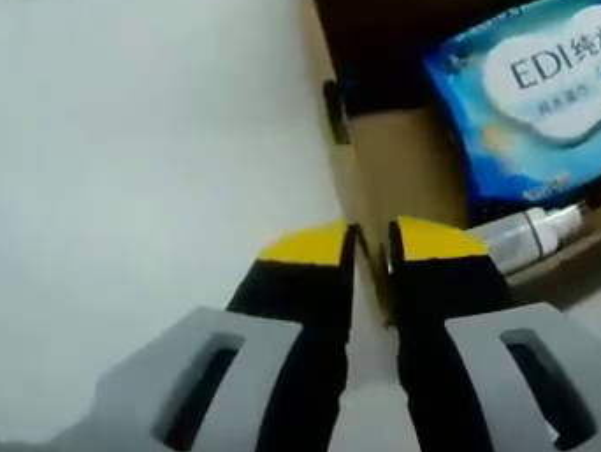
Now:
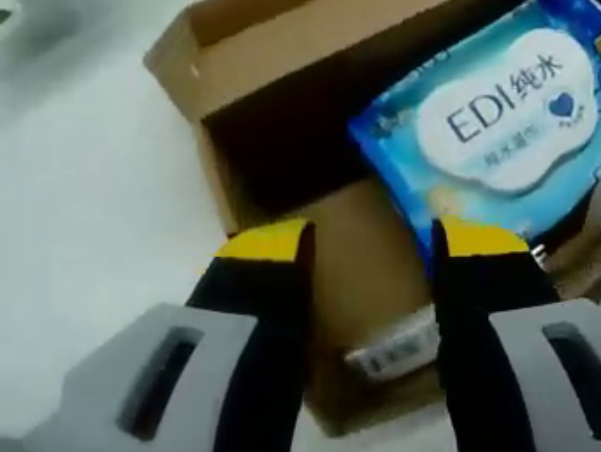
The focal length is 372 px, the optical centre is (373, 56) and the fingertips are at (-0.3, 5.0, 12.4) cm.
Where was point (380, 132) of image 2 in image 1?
[450, 69]
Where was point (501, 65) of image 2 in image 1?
[565, 29]
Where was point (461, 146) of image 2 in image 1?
[519, 92]
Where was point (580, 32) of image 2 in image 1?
out of view
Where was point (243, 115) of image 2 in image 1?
out of view
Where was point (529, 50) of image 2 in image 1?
[591, 20]
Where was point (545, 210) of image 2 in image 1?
[584, 165]
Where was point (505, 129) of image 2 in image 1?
[560, 84]
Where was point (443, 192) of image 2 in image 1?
[496, 131]
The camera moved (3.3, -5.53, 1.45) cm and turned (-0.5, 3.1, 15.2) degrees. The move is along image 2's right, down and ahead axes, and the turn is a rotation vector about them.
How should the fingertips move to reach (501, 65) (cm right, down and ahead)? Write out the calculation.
Match in image 1: (565, 29)
Lens distortion: too large to triangulate
Estimated depth: about 20.2 cm
Right of the camera: about 7.3 cm
Down from the camera: about 0.5 cm
From the fingertips = (right, down, depth) - fingertips = (7.3, 0.5, 20.2) - (-0.3, 5.0, 12.4) = (7.6, -4.5, 7.8) cm
If I closed now, would that point be between the fingertips? no
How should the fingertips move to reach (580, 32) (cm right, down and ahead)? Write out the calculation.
Match in image 1: out of view, so can't triangulate
Estimated depth: about 20.7 cm
Right of the camera: about 13.0 cm
Down from the camera: about -1.5 cm
From the fingertips = (right, down, depth) - fingertips = (13.0, -1.5, 20.7) - (-0.3, 5.0, 12.4) = (13.3, -6.5, 8.3) cm
If I closed now, would that point be between the fingertips? no
